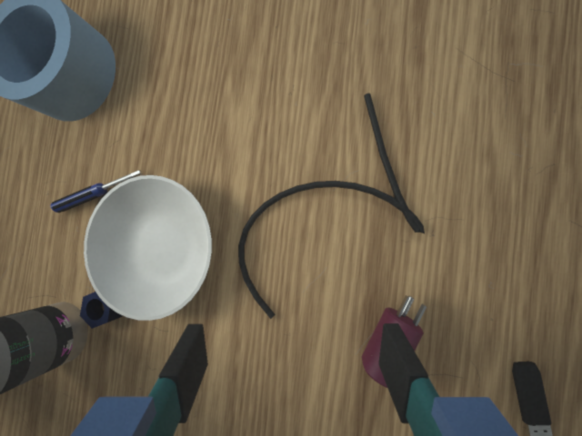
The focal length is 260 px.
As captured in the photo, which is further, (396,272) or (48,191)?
(48,191)

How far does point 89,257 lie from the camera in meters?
0.239

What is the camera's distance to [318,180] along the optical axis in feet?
0.761

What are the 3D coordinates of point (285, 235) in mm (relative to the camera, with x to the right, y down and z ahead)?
(-5, 16, 234)

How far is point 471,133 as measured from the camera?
0.211m

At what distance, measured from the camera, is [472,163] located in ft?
0.689

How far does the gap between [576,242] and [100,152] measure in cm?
43.9

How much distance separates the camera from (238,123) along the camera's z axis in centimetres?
24.9

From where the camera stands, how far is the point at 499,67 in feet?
0.691

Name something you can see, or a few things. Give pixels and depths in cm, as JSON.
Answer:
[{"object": "plug", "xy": [406, 326], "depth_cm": 17.7}, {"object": "bowl", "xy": [147, 247], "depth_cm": 25.4}, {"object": "nut", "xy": [95, 311], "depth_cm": 25.7}, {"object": "screwdriver", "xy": [87, 193], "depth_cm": 26.0}]

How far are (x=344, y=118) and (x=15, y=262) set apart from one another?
0.388 meters

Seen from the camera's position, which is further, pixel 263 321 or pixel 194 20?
pixel 194 20

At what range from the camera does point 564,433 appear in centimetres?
18.8

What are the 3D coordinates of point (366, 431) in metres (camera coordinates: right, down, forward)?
(0.062, 0.177, 0.212)

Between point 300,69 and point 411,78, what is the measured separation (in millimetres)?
99

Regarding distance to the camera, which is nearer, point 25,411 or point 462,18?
point 462,18

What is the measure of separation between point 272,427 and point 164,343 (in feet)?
0.414

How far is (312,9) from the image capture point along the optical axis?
0.243 metres
